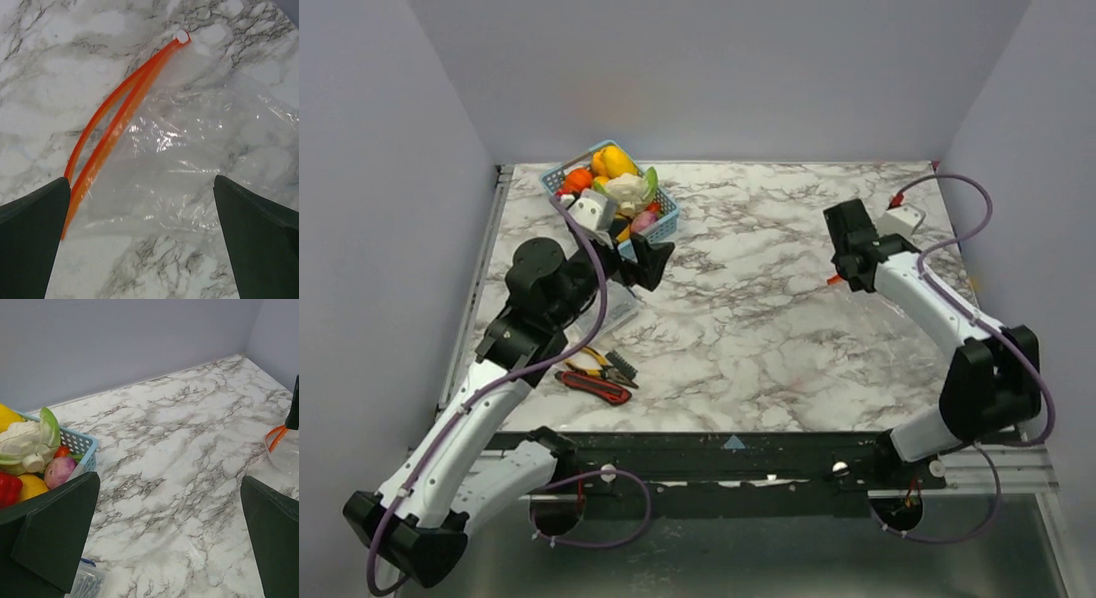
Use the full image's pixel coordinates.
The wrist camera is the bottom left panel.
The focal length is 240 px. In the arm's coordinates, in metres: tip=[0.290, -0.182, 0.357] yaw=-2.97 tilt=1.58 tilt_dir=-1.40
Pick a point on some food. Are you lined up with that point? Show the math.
Food: at (22, 446)
Where the gripper would land if lowered vertically: (147, 593)
Error right in the image ≈ -0.228 m
Error up in the image ≈ 0.188 m
Image right, in the arm's axes = (cos(yaw), sin(yaw)) = (cos(-2.97), sin(-2.97)) = (-0.985, -0.171)
Image up, in the arm's axes = (-sin(yaw), cos(yaw)) = (0.171, -0.985)
Move = error right × image right + error up × image up = -0.228 × (-0.985, -0.171) + 0.188 × (0.171, -0.985) = (0.257, -0.146) m
Goal = tip + move = (0.290, -0.182) + (0.257, -0.146) = (0.547, -0.328) m
Length of the move = √(0.257² + (-0.146)²) = 0.296 m
Lined up (within 0.02 m)? 0.296 ≥ 0.02, so no
